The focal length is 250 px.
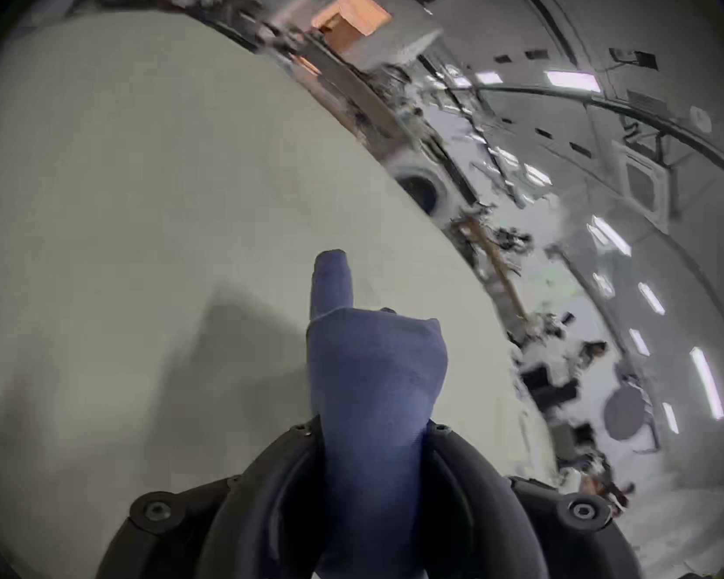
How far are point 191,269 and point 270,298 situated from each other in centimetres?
7.7

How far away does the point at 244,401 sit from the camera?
15.3 cm

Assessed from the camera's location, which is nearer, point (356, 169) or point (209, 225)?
point (209, 225)

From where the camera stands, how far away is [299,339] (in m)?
0.22

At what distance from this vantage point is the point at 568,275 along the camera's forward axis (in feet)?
14.39

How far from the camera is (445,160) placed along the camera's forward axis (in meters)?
1.33

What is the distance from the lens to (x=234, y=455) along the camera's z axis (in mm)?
126

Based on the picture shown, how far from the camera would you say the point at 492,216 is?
6.58m

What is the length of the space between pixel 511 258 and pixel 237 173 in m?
4.98

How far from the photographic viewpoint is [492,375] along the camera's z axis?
2.235 feet

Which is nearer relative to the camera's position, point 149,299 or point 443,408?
point 149,299

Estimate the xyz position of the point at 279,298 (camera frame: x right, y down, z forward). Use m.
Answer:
(-0.078, 0.007, 0.227)

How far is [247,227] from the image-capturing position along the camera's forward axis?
23.3cm

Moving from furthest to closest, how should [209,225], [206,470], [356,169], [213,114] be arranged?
1. [356,169]
2. [213,114]
3. [209,225]
4. [206,470]

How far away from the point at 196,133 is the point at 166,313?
23.4 cm

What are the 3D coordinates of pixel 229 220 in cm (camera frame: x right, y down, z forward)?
(-13.0, -6.9, 21.8)

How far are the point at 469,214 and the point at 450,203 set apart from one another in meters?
0.16

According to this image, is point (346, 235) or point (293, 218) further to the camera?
point (346, 235)

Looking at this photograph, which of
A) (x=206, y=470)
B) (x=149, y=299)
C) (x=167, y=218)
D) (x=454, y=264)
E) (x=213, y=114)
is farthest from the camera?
(x=454, y=264)

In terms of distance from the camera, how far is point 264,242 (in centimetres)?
24.3

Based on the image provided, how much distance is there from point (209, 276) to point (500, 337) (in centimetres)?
129.3

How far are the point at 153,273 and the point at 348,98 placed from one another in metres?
1.57

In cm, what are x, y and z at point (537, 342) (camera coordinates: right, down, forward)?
(318.8, 91.1, 373.1)
